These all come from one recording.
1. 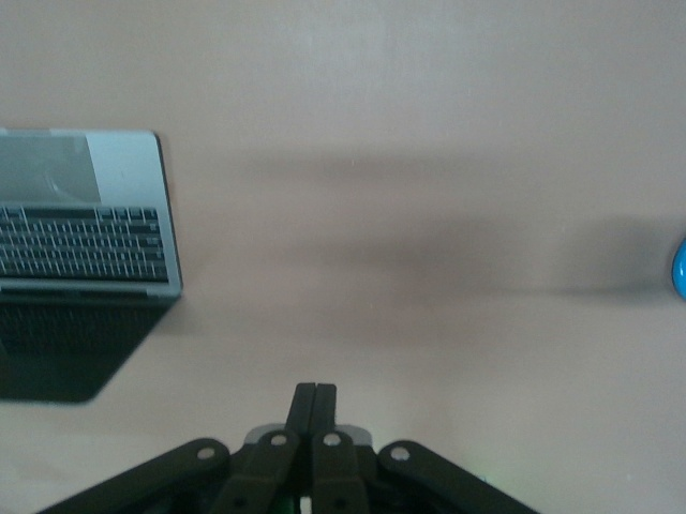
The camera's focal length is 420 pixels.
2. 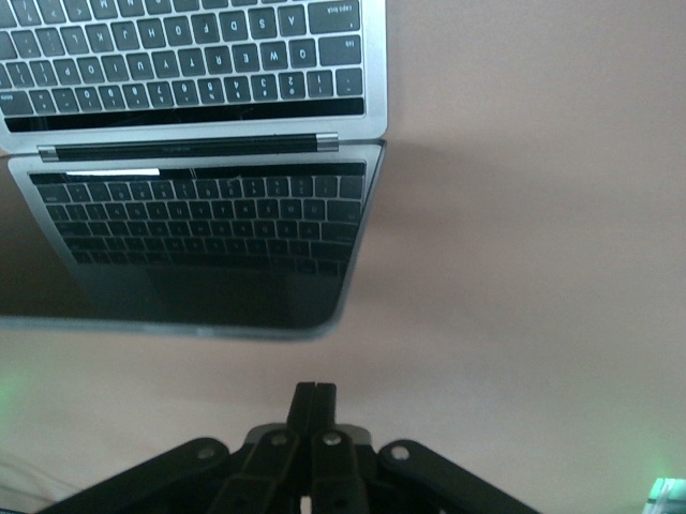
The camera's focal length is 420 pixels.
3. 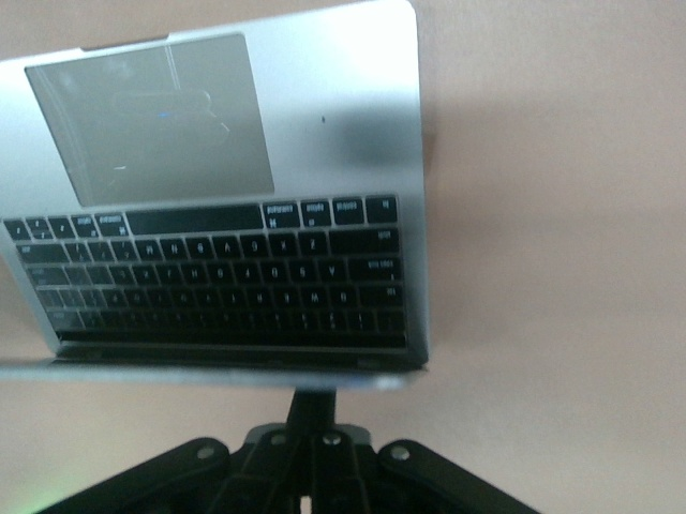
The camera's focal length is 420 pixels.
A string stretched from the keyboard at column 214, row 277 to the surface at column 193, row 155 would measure 8.0cm.
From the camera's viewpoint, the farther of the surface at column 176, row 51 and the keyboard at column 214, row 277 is the keyboard at column 214, row 277.
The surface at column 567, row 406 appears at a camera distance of 27.6cm.
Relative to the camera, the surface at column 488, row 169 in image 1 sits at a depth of 47.9cm.
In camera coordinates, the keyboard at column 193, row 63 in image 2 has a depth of 27.3cm.
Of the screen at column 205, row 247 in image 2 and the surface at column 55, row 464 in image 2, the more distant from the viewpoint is the surface at column 55, row 464 in image 2.
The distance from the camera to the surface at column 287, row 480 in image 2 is 10.3cm.
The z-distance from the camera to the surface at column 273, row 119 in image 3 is 22.1cm.
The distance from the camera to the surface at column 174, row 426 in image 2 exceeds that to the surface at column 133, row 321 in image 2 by 33.0cm.
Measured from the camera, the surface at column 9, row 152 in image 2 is 32.6cm away.
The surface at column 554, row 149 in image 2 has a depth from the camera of 27.0cm.
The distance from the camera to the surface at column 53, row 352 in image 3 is 33.7cm.
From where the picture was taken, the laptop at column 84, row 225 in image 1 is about 52.3cm away.
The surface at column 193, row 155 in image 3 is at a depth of 23.8cm.
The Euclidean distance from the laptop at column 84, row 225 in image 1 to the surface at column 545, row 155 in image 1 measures 56.7cm.
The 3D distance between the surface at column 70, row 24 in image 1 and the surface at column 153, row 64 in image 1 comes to 9.4cm.
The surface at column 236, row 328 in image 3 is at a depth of 28.9cm.
